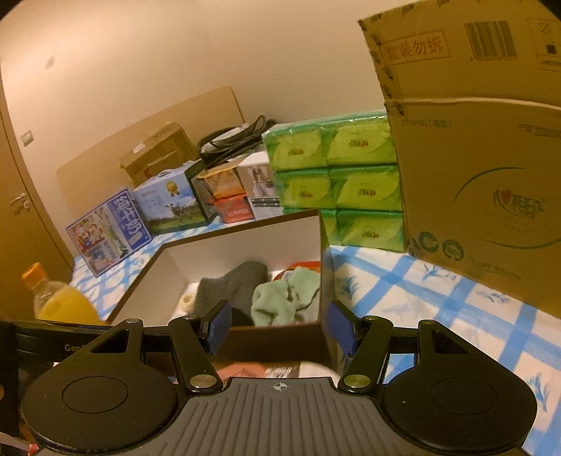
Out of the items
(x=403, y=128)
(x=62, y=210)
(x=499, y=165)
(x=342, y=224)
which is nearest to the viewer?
(x=499, y=165)

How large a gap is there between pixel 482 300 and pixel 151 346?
0.40m

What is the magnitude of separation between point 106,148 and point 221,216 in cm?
116.6

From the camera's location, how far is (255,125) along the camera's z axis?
1.46 metres

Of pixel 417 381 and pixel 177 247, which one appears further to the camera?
pixel 177 247

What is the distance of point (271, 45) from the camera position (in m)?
1.10

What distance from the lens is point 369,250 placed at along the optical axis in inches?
19.07

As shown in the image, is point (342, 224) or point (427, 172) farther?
point (342, 224)

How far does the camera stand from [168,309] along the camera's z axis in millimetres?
505

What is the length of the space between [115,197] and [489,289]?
1.07m

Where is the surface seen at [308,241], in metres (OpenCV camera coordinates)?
(0.052, -0.002, 0.477)

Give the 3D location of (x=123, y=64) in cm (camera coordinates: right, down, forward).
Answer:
(-104.8, -119.5, 121.3)

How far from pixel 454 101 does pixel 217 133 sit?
5.456 ft

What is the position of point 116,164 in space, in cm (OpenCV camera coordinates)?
(-104.1, -50.1, 138.9)

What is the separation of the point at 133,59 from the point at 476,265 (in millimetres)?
2030

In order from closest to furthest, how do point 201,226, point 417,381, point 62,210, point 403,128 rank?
point 417,381 → point 403,128 → point 201,226 → point 62,210

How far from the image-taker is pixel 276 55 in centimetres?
113.5

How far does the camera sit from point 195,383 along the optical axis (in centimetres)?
5.6

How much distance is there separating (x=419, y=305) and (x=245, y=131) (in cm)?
137.1

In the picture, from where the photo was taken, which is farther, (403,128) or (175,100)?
(175,100)

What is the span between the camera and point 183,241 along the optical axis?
0.52 metres

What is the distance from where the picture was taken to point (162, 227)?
92.1cm

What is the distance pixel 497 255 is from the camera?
27.0cm
